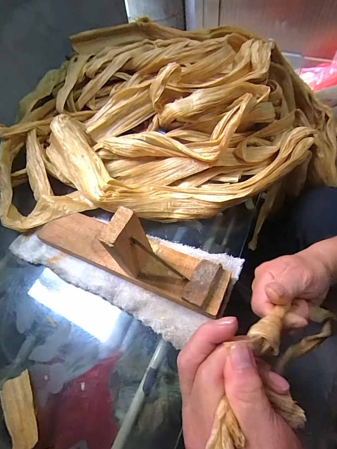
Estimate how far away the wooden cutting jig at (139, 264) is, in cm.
32.4
